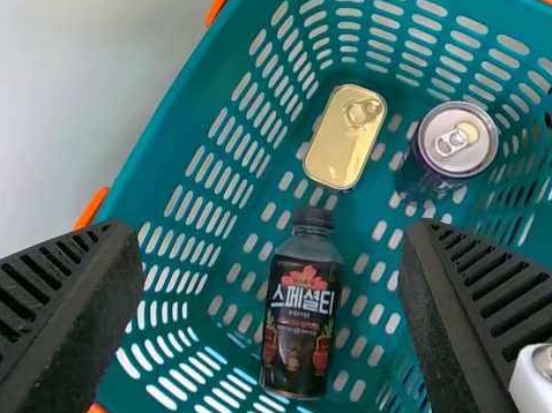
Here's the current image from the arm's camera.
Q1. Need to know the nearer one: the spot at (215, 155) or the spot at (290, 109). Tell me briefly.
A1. The spot at (215, 155) is closest.

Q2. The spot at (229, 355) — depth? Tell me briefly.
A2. Its depth is about 44.2 cm.

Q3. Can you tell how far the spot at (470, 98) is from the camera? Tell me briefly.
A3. The camera is 40.9 cm from the spot at (470, 98).

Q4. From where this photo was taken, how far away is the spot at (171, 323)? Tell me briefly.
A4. Its depth is about 41.4 cm.

